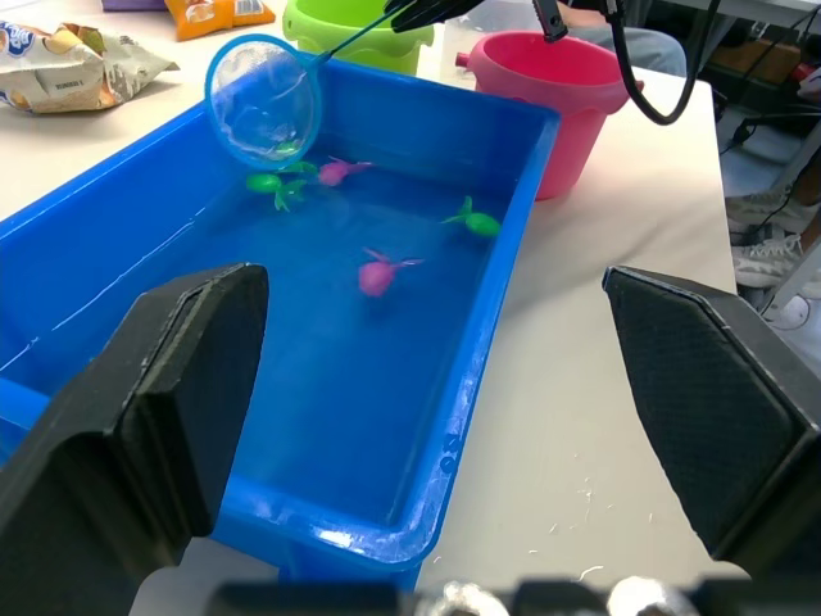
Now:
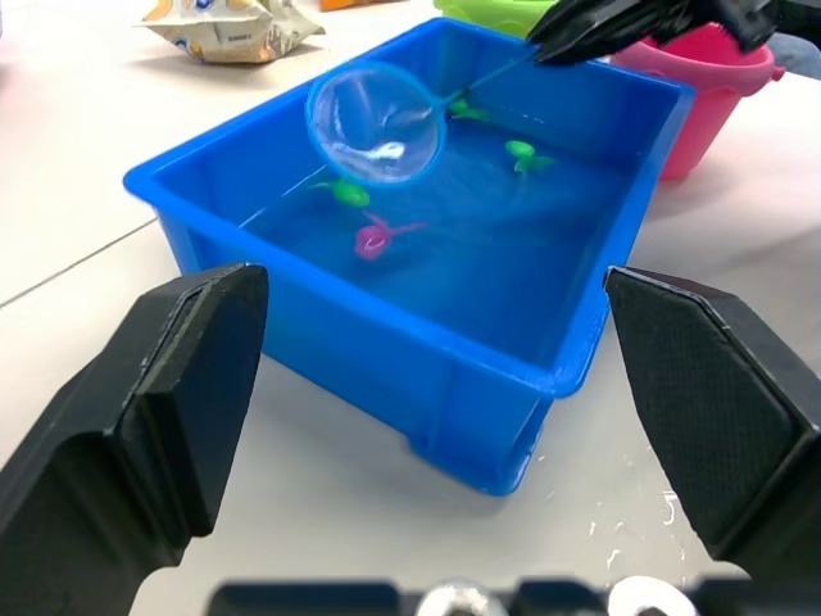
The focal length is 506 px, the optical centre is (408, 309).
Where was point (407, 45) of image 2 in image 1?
[251, 87]
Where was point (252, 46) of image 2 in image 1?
[86, 93]
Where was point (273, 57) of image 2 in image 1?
[120, 100]
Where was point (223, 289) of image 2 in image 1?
on the gripper
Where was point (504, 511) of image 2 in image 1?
out of view
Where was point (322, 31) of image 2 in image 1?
[175, 66]
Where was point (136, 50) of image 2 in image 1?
out of view
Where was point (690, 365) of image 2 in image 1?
on the gripper
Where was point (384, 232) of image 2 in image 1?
hidden
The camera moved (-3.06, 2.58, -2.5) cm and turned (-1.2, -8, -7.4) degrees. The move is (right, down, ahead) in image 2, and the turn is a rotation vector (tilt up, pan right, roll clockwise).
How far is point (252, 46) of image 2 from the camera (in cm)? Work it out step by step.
In image 1: (86, 93)
Lens distortion: small
Corrected for the turn = (86, 93) rotated by (1.2, 8, 7.4) degrees = (203, 63)
Disparity in x = 203 − 252 = -49 px
Pixels from centre = 203 − 408 = -205 px
Depth = (focal length × move right − pixels from centre × move ahead) / disparity = (506 × (-3.06) − (-205) × (-2.5)) / (-49) = (-1548.36 − 512.5) / (-49) = -2060.86 / (-49) = 42.1 cm
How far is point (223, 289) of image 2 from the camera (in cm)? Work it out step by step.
In image 1: it moves with the camera, so can't triangulate
Estimated depth ≈ 7.4 cm
